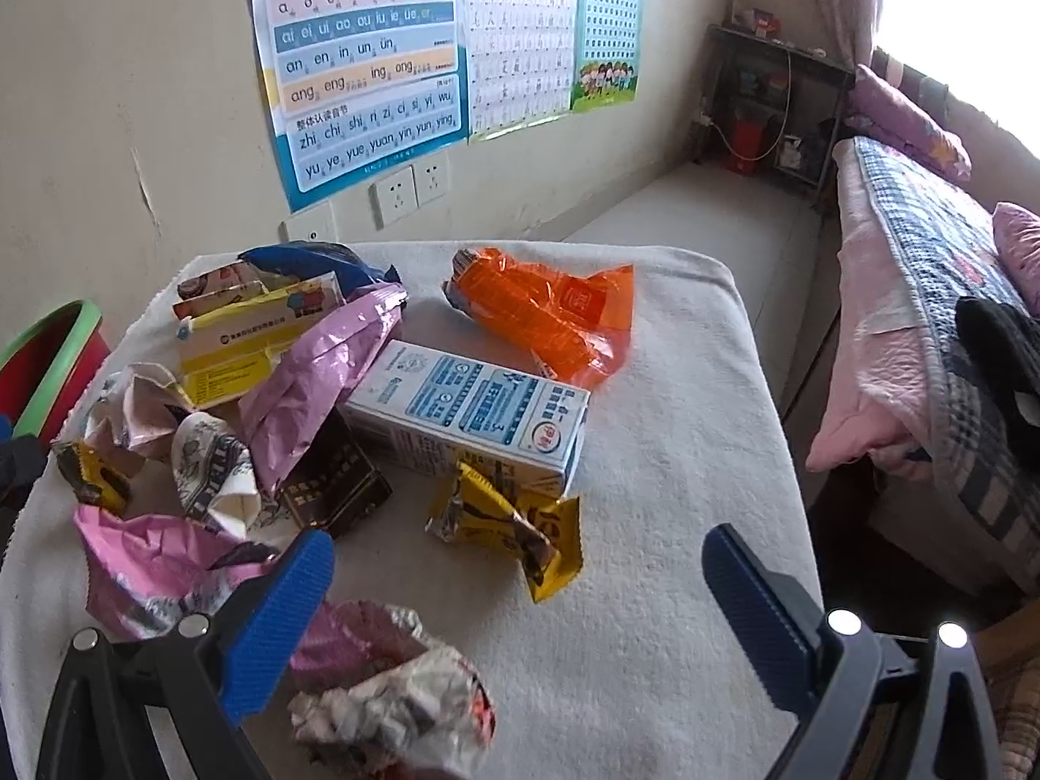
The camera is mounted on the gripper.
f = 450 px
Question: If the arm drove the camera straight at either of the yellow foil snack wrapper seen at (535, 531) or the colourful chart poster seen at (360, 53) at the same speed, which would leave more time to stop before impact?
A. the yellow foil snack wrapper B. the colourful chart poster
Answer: B. the colourful chart poster

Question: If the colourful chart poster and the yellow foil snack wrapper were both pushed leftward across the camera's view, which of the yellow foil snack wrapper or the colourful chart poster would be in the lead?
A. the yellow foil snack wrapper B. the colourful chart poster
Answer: B. the colourful chart poster

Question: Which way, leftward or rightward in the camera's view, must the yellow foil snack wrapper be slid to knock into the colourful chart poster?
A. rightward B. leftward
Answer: B. leftward

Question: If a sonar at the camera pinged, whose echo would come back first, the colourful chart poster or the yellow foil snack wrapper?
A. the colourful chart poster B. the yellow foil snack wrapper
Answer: B. the yellow foil snack wrapper

